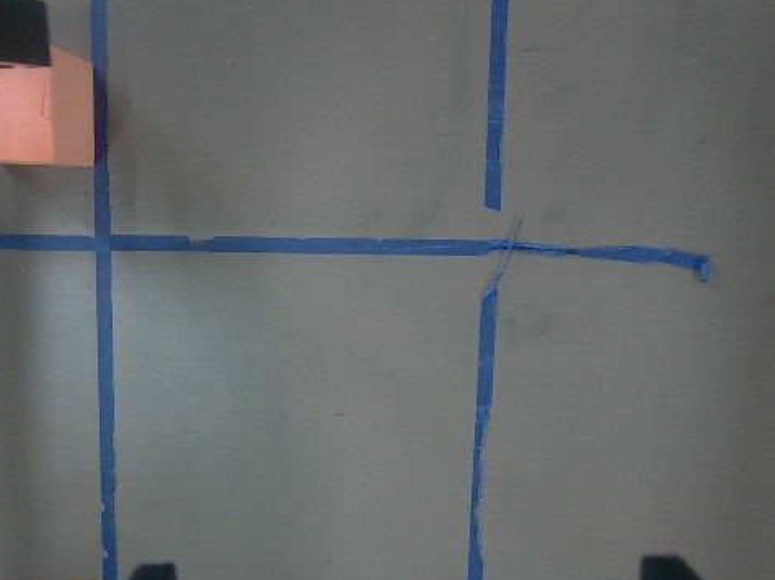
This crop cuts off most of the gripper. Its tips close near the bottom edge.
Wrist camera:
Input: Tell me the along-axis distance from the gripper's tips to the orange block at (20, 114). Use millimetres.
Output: I'd say 272mm.
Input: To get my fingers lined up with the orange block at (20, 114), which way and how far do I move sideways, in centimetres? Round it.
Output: From here, 19cm to the left.
